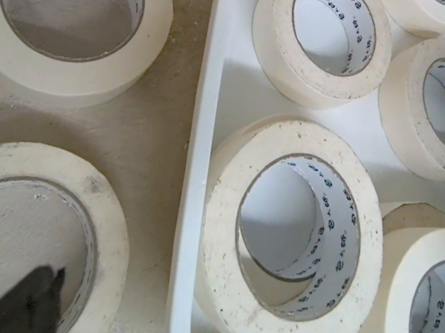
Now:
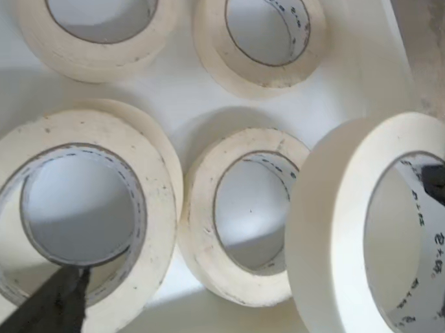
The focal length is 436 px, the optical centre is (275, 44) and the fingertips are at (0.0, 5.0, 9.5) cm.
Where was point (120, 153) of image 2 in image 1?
[348, 183]
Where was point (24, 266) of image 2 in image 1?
[242, 255]
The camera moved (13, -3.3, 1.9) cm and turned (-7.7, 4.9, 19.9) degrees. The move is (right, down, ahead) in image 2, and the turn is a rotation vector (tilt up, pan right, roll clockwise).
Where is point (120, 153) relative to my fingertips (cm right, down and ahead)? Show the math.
In image 1: (348, 183)
Lens distortion: small
With the camera's turn undone = (348, 183) rotated by (7.7, -4.9, -19.9) degrees = (340, 95)
Disparity in x = 340 − 120 = 220 px
Pixels from centre = 340 − 275 = 65 px
Depth = (focal length × move right − pixels from centre × move ahead) ÷ disparity = (436 × 13 − 65 × 1.9) ÷ 220 = (5668 − 123.5) ÷ 220 = 5544.5 ÷ 220 = 25.2 cm
Right of the camera ≈ -9.0 cm
Down from the camera ≈ 5.9 cm
From the fingertips = (right, down, depth) − fingertips = (-9.0, 5.9, 25.2) − (0.0, 5.0, 9.5) = (-9.0, 0.9, 15.7) cm
Is that point where the fingertips would close? no
